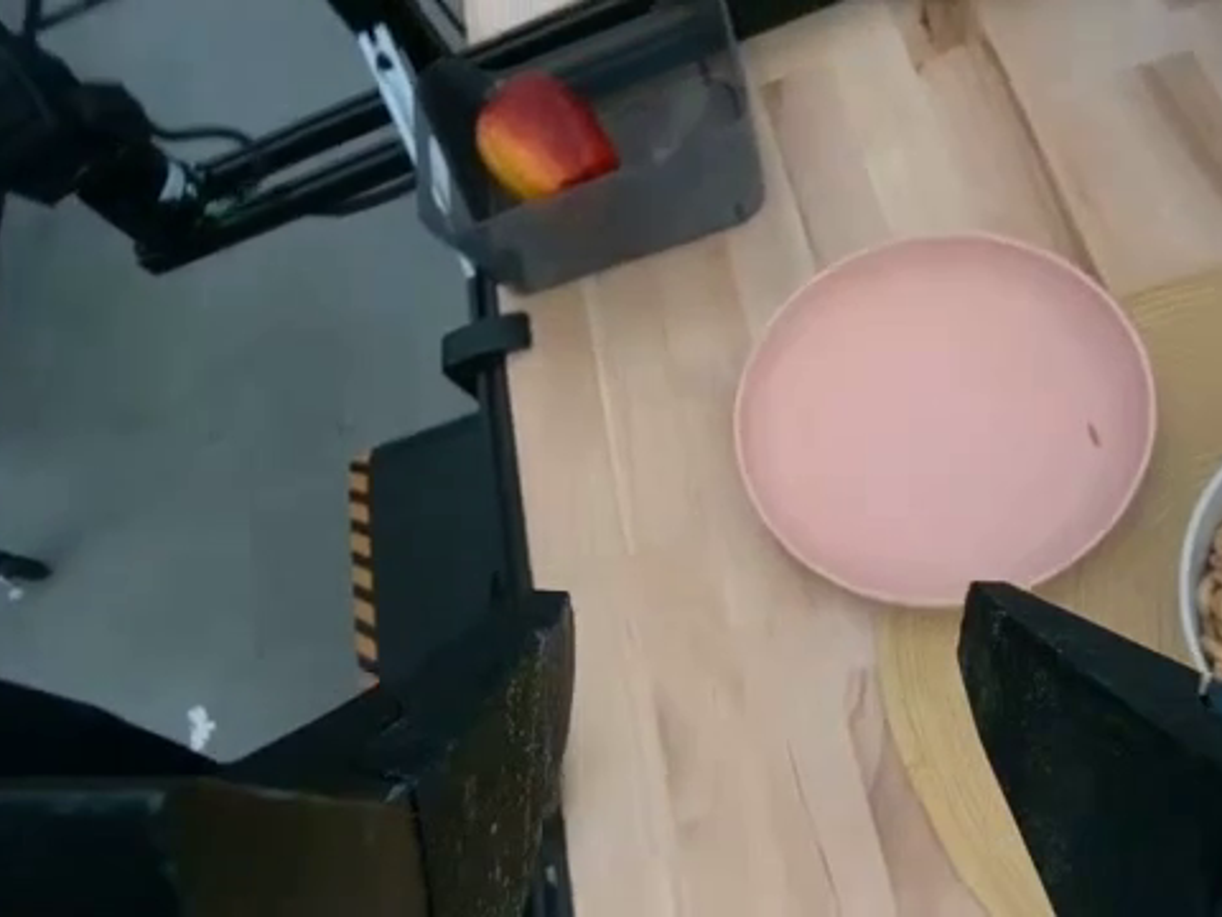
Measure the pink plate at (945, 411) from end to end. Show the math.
Real size ≈ 19.9 cm
Edges: (737, 421), (1154, 421)
Size in the image = 1154 - 737 = 417 px
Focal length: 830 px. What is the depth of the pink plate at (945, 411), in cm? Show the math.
Depth = focal length × real size / size in the image = 830 × 19.9 / 417 = 39.6 cm
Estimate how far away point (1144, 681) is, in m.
0.075
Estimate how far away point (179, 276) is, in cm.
200.2
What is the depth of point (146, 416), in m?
1.864
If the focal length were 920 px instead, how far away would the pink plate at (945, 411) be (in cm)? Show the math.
Depth = focal length × real size / size in the image = 920 × 19.9 / 417 = 43.9 cm
